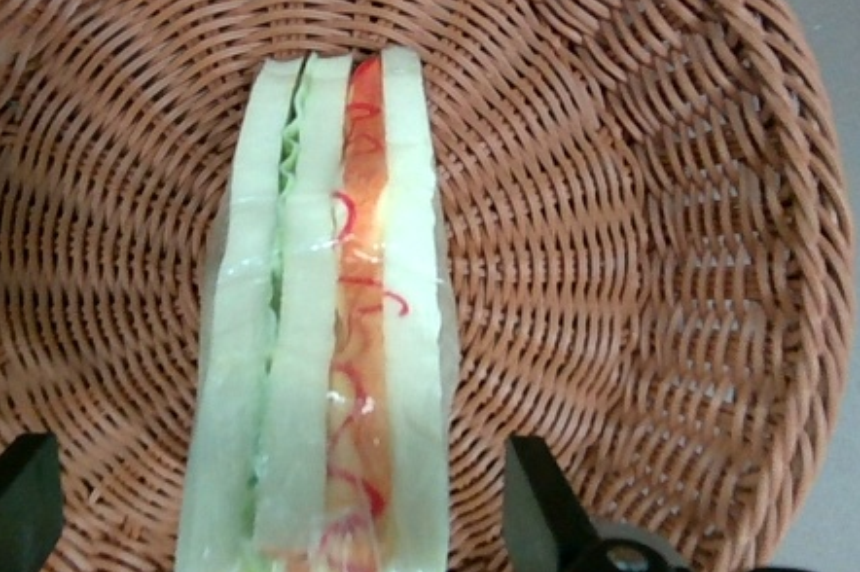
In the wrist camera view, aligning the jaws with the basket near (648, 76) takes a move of 10.4 centimeters right and 7.9 centimeters up.
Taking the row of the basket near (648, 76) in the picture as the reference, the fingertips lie below it.
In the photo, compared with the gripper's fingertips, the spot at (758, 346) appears higher.
